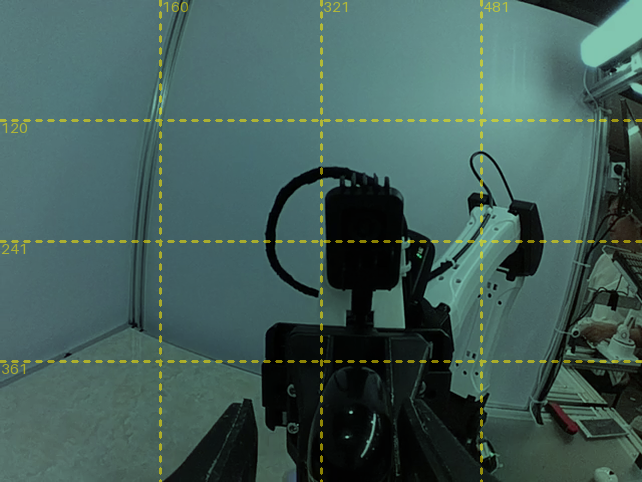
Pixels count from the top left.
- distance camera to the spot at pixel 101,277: 72 cm
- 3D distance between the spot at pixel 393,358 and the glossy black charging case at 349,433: 7 cm
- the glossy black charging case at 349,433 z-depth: 8 cm
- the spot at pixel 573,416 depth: 63 cm
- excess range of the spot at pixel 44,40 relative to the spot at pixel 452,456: 36 cm
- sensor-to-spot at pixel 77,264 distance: 64 cm
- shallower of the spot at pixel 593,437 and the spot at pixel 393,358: The spot at pixel 393,358
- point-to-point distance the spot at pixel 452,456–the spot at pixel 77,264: 80 cm
